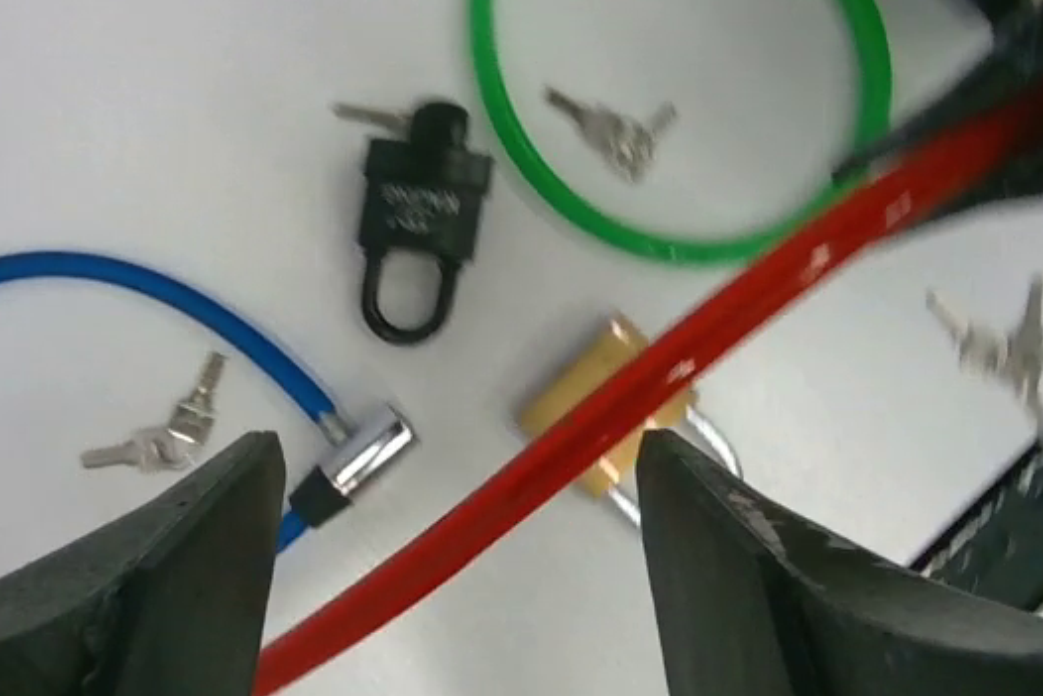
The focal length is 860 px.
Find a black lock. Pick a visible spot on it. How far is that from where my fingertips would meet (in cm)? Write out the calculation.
Where the fingertips would meet: pixel (460, 441), depth: about 14.9 cm
Black lock: pixel (425, 173), depth: about 37.1 cm
Ahead = object depth - fingertip depth = 37.1 - 14.9 = 22.2 cm
Right of the fingertips: about -1.8 cm
Down from the fingertips: about -8.8 cm
Straight-line distance = sqrt(ahead^2 + right^2 + down^2) = sqrt(22.2^2 + (-1.8)^2 + (-8.8)^2) = 23.9 cm
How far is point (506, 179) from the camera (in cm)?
39.9
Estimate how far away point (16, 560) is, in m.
0.377
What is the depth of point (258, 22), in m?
0.404
